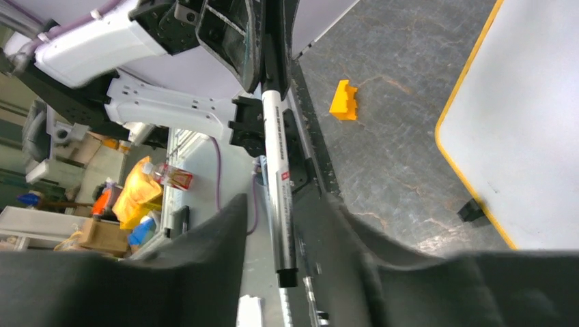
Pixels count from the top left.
Q1. Guess how far the point at (177,70) is from the lens.
A1. That's 76.3 centimetres.

Q2. In this picture, how far from the camera is the point at (351,48)?
A2. That's 58.7 centimetres.

Q3. Which is nearer to us in this shot, the point at (29,232) or the point at (220,257)?
A3. The point at (220,257) is closest.

Q4. The point at (300,237) is it farther from camera than the point at (168,60)?
A4. No.

Q5. Can you tell how far the point at (73,221) is from the camera?
A5. The depth is 323.8 centimetres.

